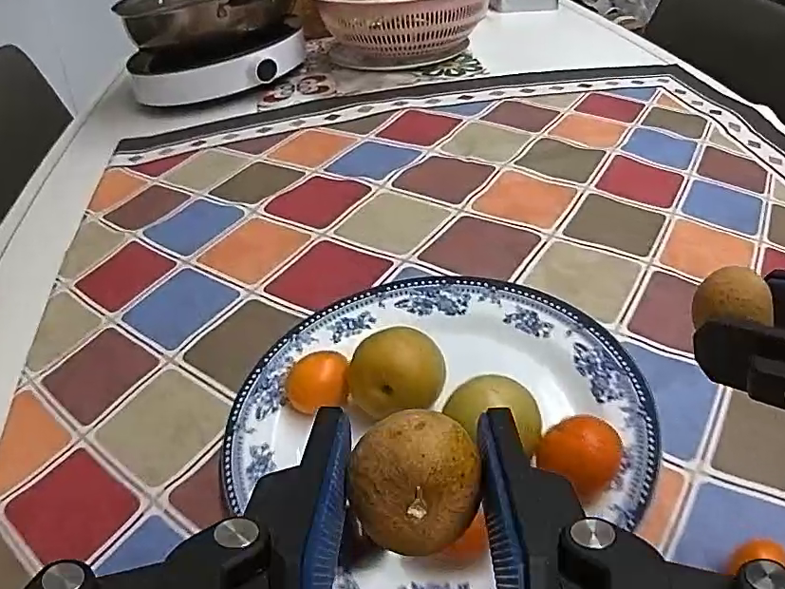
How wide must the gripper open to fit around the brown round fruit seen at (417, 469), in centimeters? 2.5 centimeters
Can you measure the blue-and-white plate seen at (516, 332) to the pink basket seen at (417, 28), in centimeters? 46.0 centimeters
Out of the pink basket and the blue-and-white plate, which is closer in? the blue-and-white plate
